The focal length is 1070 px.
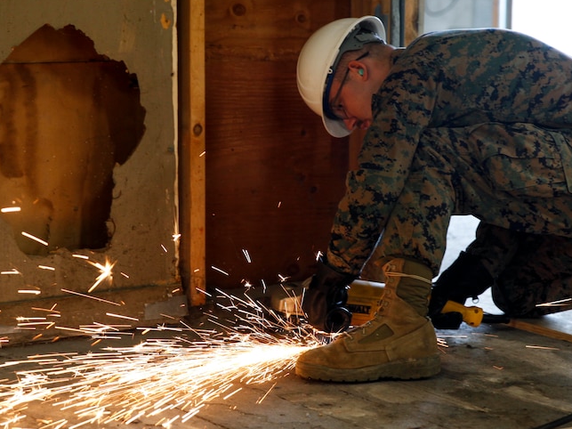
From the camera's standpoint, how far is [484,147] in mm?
3100

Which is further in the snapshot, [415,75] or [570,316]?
[570,316]

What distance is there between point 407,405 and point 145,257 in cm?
120

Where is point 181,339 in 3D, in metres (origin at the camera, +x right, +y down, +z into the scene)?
(-0.33, 0.40, 3.37)

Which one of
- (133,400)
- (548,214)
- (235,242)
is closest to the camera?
(133,400)

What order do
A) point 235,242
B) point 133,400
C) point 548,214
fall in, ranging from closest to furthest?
1. point 133,400
2. point 548,214
3. point 235,242

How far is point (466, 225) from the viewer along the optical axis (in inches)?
216

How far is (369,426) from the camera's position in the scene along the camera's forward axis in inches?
101

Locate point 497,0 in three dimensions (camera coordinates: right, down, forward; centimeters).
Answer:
(108, -109, 545)

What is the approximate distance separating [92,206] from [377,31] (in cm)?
110

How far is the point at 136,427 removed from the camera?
252 cm

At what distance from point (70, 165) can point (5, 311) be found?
0.51 meters

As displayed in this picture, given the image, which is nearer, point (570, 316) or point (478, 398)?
point (478, 398)

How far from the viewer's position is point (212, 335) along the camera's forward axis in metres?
3.40

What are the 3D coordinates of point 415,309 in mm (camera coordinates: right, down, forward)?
(366, 267, 2998)

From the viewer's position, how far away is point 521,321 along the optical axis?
3.57 meters

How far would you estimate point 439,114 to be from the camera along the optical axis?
3215 millimetres

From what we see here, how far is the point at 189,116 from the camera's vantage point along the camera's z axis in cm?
358

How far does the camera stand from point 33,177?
133 inches

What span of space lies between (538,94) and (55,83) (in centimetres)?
149

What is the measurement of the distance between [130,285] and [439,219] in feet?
3.70

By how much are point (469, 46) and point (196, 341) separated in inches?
48.5
